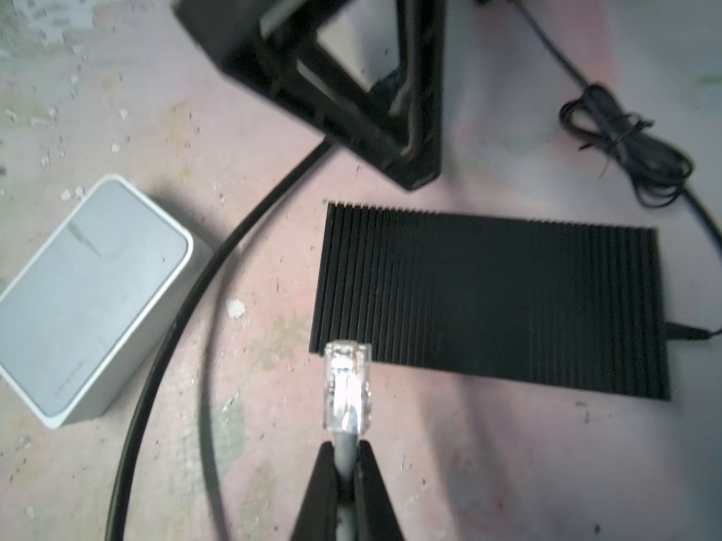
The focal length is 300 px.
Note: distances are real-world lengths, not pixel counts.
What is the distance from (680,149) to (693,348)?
9.8 cm

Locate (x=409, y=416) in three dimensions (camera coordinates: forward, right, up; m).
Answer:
(0.146, 0.023, -0.066)

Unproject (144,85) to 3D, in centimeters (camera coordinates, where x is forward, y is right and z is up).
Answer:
(19.6, -14.2, 11.3)

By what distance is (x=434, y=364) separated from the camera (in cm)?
15.0

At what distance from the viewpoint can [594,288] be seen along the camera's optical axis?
0.515ft

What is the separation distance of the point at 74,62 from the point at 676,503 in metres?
0.41

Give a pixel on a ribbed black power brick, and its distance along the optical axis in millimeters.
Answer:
(486,295), 157 millimeters

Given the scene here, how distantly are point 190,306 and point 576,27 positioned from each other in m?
0.27

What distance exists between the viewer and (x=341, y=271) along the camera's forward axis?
0.529 feet

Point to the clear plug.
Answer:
(346, 383)

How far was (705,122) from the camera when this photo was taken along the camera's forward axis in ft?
0.59

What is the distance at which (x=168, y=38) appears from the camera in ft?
0.67

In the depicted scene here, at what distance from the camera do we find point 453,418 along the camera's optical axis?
14.6 centimetres

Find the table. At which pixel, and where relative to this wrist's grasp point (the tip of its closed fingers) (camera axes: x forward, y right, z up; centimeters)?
(557, 445), offset (5.1, 9.7, -2.1)

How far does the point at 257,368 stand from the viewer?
153mm

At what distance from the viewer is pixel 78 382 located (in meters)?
0.13

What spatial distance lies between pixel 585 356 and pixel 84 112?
32.0 cm

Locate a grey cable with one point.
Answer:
(343, 437)

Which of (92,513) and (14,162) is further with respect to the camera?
(14,162)

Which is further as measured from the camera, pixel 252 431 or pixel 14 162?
pixel 14 162

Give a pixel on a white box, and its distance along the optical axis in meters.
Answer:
(84, 300), 0.140 meters

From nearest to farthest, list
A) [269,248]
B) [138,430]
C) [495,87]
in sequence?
1. [138,430]
2. [269,248]
3. [495,87]
